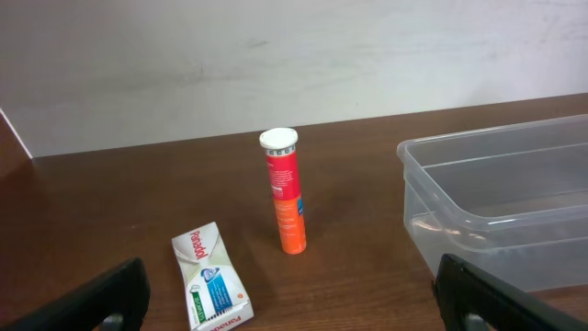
Viewed through the wrist-mounted camera, the box at [217, 298] is displaced vertically from the gripper's boresight by 13.7cm down.
To grasp the white cap, the jaws have to slide left.
Moving straight along its axis, the tool tip reaches the level of the white cap after 18.0cm.
Measured left/right from the fingertips, the box at [217, 298] sits 6.5cm left.
